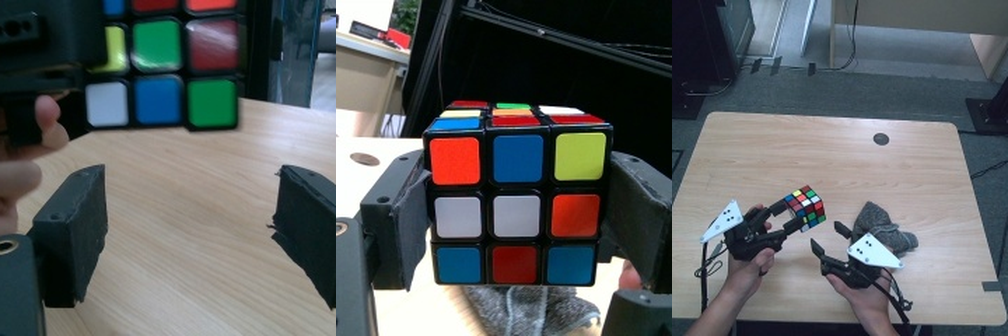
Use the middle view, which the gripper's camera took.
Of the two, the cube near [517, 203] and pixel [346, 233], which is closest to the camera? pixel [346, 233]
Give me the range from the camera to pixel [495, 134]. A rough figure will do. about 9 cm
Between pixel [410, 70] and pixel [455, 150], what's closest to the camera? pixel [455, 150]
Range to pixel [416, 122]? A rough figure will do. about 161 cm
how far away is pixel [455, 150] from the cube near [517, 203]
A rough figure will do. about 3 cm
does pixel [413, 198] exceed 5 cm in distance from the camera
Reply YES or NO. YES
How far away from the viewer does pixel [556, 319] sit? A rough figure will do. about 29 cm
